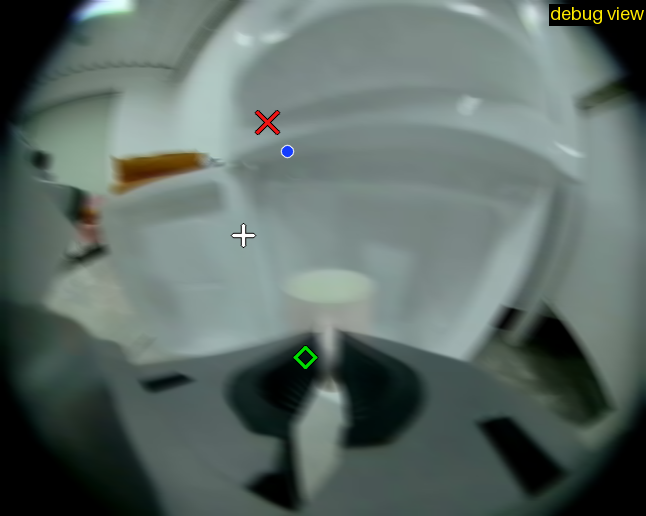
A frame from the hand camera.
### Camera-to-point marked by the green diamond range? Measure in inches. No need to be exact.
3

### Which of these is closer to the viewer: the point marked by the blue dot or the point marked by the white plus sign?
point marked by the blue dot

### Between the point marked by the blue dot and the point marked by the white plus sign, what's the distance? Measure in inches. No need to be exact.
4

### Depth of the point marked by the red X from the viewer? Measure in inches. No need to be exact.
3

